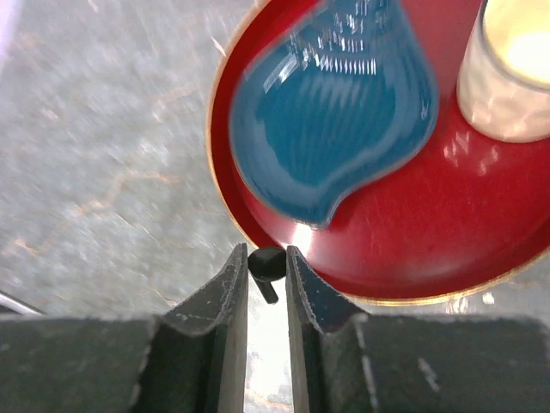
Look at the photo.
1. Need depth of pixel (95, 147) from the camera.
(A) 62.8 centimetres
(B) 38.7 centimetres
B
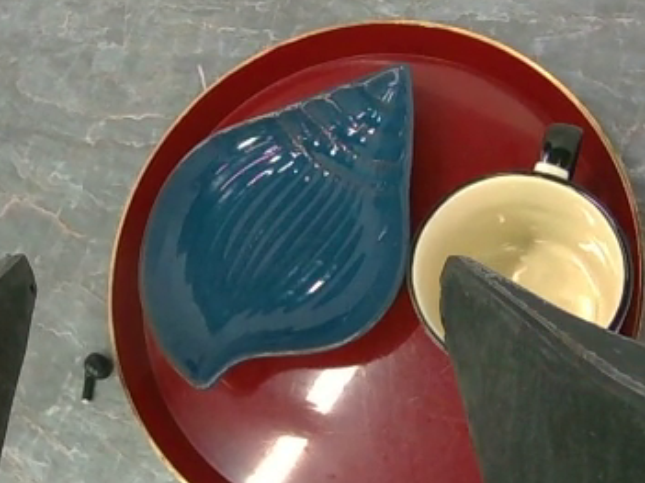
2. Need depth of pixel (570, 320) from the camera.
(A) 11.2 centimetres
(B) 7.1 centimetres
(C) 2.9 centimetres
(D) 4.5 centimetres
A
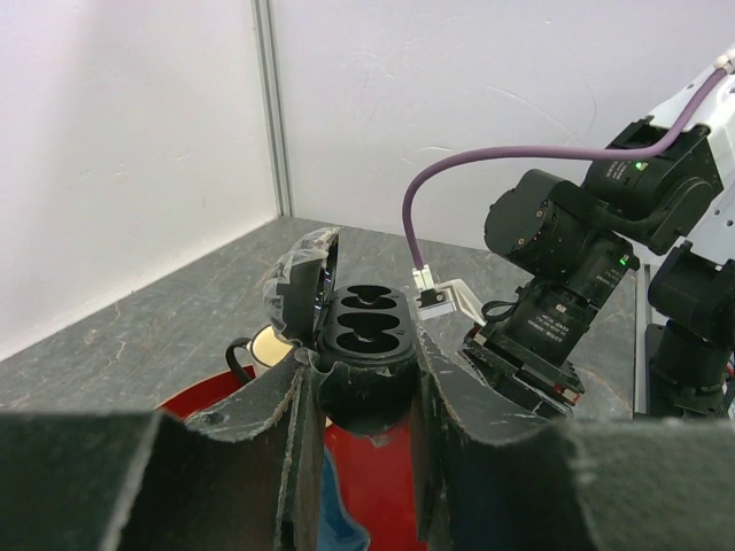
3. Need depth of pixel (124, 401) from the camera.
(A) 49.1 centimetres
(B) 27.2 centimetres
A
